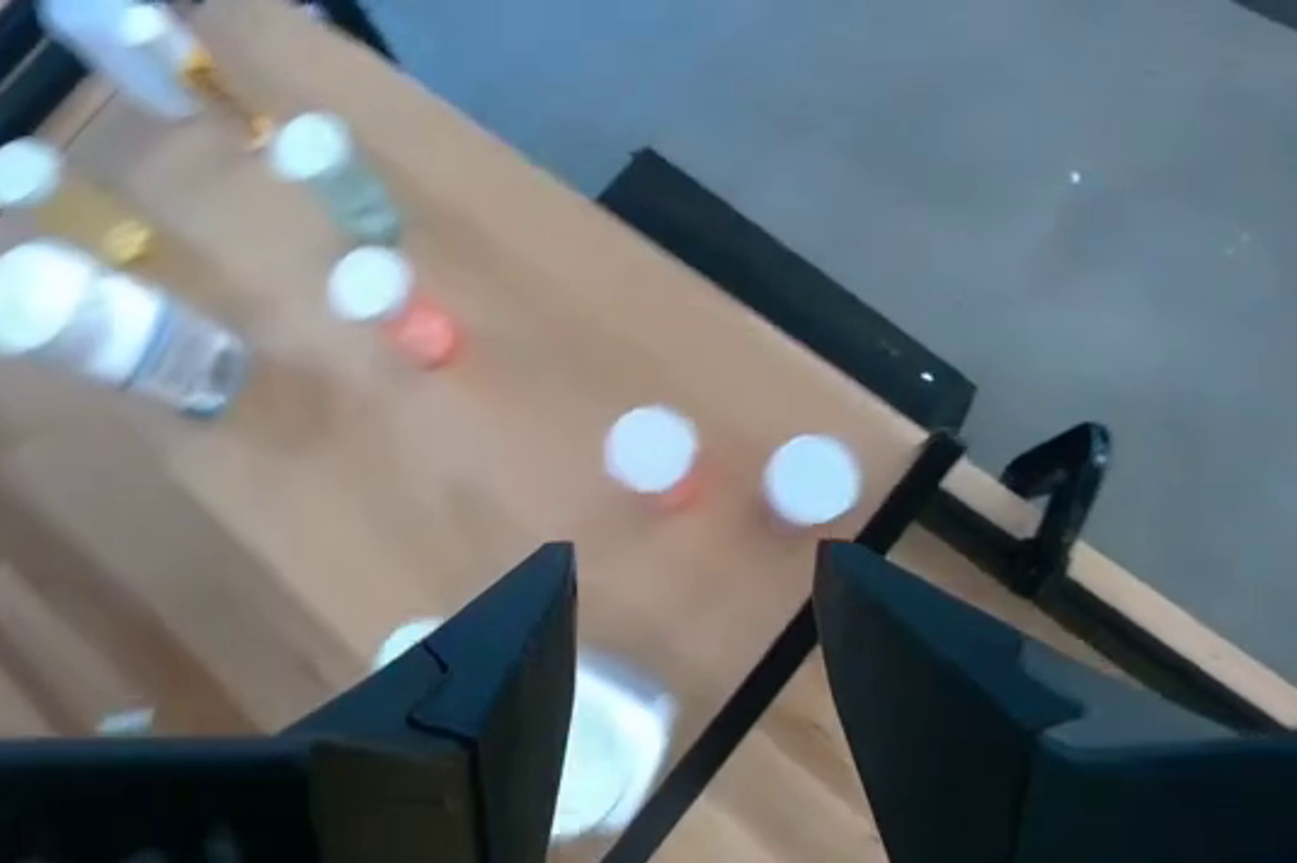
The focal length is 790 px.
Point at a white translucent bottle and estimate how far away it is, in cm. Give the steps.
Location: (66, 313)
Endpoints: (94, 380), (126, 276)
Size in the image = √((126 - 94)² + (380 - 276)²) = 109 px
Physical size ≈ 3.8 cm
Depth = focal length × physical size / size in the image = 790 × 3.8 / 109 = 27.5 cm
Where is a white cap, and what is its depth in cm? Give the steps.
Location: (815, 469)
Endpoints: (764, 479), (859, 479)
Size in the image = 859 - 764 = 95 px
Physical size ≈ 2.8 cm
Depth = focal length × physical size / size in the image = 790 × 2.8 / 95 = 23.3 cm
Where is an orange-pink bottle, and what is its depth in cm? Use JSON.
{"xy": [372, 289], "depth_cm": 26.9}
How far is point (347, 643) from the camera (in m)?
0.304
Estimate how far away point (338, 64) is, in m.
0.372
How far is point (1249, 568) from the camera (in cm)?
119.1
